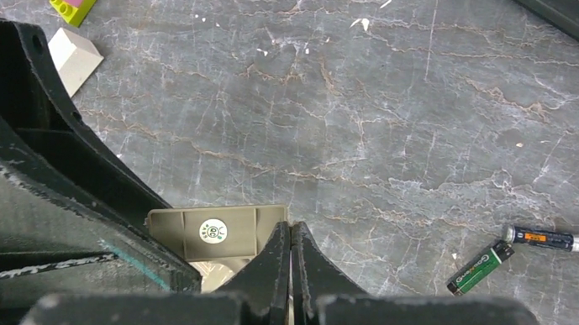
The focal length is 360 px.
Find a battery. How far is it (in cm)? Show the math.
Position in the image: (494, 255)
Endpoints: (451, 290), (509, 243)
Size in the image = √((509 - 451)² + (290 - 243)²) = 75 px
True size ≈ 4.3 cm
Distance = focal length · true size / size in the image = 360 · 4.3 / 75 = 20.6 cm
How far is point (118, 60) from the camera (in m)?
0.303
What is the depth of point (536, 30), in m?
0.208
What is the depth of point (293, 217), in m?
0.255
